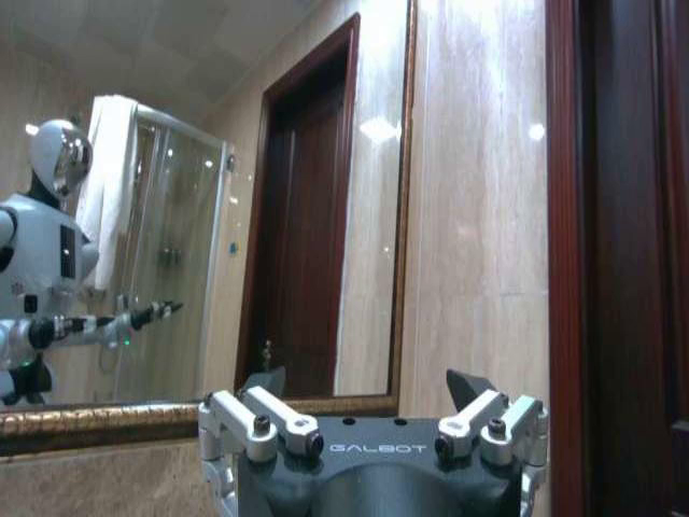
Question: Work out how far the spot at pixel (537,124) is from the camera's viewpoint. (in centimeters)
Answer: 87.7 centimeters.

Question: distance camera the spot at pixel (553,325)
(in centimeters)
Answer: 76.7 centimeters.

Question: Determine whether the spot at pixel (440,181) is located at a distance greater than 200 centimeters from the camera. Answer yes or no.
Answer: No.

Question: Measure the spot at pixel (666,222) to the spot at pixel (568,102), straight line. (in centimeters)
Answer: 28.1 centimeters.

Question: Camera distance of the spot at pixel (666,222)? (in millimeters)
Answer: 746 millimeters.

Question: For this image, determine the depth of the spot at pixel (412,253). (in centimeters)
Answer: 106.6 centimeters.

